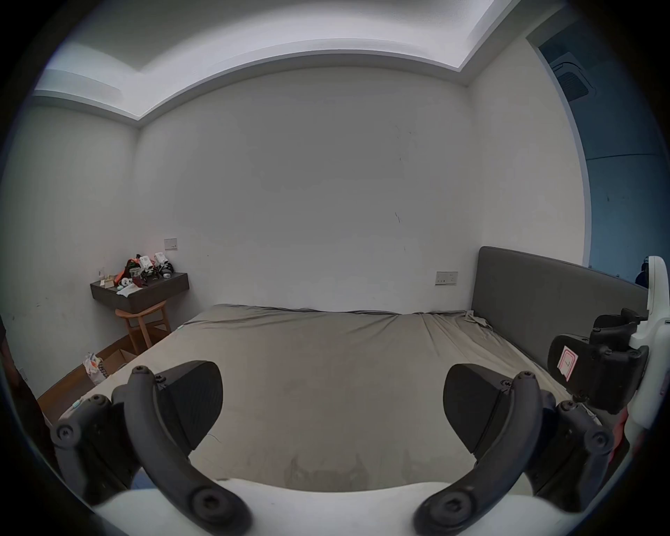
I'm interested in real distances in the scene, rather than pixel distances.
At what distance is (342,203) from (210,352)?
44.54 inches

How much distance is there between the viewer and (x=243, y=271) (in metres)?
1.331

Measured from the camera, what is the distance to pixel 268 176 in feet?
3.888

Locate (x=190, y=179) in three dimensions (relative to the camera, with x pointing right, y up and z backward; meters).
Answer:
(-1.144, 0.710, -1.191)

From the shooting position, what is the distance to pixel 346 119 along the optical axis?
1084 mm

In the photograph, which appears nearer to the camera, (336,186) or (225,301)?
(336,186)

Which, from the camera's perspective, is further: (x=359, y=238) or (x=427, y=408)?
(x=359, y=238)

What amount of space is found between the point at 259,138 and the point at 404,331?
1575mm

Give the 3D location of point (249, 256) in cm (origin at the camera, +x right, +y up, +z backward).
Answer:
(-60.0, 8.8, -130.5)

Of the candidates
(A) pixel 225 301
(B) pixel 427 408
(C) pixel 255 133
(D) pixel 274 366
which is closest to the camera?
(B) pixel 427 408

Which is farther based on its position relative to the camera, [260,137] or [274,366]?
[260,137]

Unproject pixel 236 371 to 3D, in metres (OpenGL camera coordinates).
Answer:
(-0.411, -0.429, -0.690)

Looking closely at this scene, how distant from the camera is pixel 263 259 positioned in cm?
130.4

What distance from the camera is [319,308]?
1.363m

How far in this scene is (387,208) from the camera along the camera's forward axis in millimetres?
1204

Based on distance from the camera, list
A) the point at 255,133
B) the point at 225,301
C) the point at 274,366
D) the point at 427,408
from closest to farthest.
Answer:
1. the point at 427,408
2. the point at 274,366
3. the point at 255,133
4. the point at 225,301

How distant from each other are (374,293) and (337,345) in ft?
1.656

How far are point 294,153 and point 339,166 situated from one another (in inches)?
12.20

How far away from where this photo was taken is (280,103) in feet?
3.474

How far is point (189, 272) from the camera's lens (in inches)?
53.42

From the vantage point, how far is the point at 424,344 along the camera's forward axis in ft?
3.011

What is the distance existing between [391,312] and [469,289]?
648mm

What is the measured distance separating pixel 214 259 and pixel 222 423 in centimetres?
119.0
